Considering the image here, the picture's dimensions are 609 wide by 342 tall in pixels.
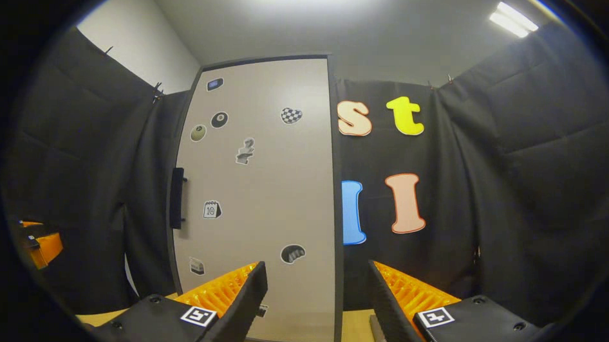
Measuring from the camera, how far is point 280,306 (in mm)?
327

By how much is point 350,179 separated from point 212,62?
239.5 cm

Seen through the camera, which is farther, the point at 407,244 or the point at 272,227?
the point at 407,244

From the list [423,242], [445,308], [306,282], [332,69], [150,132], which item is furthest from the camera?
[150,132]

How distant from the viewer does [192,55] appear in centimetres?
182.8

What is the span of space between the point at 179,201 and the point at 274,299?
30.1cm

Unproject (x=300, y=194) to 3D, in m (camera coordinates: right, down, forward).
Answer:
(-0.008, 0.050, 0.382)

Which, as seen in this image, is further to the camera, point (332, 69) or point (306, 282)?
point (332, 69)

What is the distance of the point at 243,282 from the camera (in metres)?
0.111

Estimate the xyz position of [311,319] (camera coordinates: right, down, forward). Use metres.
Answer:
(0.007, 0.342, 0.311)

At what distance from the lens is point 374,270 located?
121mm

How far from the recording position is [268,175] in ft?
1.305

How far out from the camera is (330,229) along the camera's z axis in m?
0.359

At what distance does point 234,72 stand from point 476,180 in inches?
37.33

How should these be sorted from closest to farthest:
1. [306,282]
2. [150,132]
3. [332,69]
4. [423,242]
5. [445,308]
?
[445,308] < [306,282] < [332,69] < [423,242] < [150,132]

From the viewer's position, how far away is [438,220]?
73.6 cm

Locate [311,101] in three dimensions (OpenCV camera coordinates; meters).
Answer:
(0.015, -0.176, 0.430)

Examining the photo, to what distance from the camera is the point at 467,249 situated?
1.874 ft

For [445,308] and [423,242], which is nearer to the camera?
[445,308]

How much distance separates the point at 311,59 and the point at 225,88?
24.2 centimetres

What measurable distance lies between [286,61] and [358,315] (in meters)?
1.005

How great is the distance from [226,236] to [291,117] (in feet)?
1.033

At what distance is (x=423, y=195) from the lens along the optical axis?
818mm
